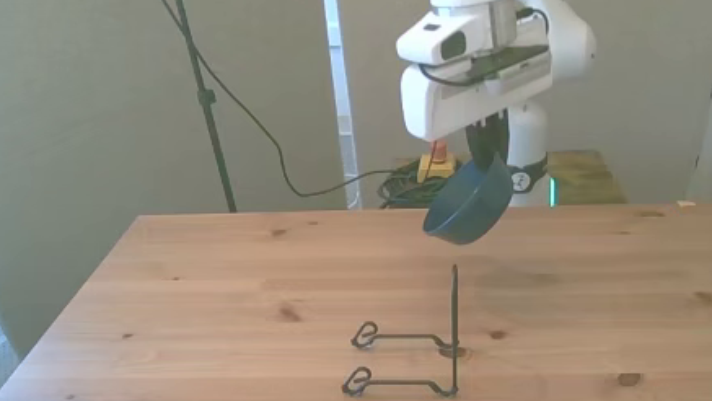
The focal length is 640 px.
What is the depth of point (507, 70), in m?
0.711
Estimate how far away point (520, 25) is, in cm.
71.9
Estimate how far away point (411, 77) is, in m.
0.654
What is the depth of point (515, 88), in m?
0.727
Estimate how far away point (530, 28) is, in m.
0.713
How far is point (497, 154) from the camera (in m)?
0.754
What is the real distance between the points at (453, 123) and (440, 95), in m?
0.036
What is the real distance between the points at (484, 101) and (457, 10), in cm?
10.7
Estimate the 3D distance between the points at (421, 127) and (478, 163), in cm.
12.1
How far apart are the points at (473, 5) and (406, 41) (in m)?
0.075
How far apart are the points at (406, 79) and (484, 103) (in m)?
0.098
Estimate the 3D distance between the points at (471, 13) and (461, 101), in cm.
9.1
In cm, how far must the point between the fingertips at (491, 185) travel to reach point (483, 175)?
1.9
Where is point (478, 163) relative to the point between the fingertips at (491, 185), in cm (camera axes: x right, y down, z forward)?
-1.8, -2.3, -1.9
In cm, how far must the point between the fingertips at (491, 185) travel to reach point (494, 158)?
3.9
